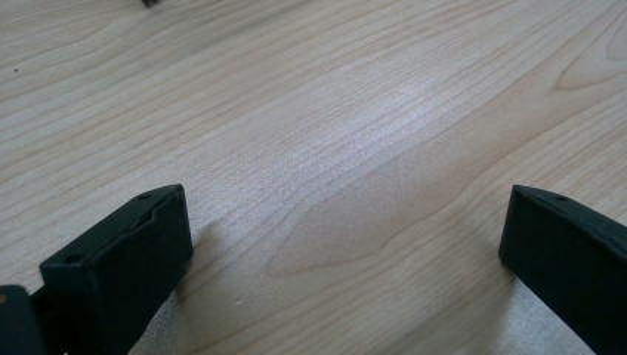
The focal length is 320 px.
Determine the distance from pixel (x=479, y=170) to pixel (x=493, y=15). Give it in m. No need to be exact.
around 0.08 m
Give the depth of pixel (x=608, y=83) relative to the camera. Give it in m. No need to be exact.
around 0.13 m
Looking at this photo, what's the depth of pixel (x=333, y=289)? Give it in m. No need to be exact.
around 0.09 m
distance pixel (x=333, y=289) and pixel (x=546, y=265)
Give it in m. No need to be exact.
around 0.05 m
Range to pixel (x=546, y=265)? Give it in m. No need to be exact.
around 0.07 m
